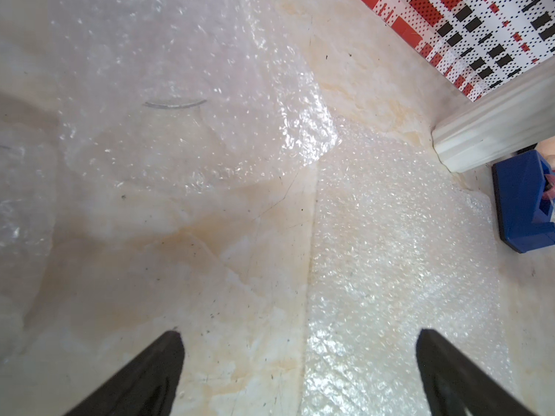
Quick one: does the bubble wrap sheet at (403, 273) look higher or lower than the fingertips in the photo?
Higher

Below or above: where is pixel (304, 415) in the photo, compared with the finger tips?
Below

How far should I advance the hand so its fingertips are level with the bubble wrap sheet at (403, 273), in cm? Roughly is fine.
14cm

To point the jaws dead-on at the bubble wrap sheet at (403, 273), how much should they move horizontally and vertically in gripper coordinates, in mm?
Right: 111mm / down: 90mm

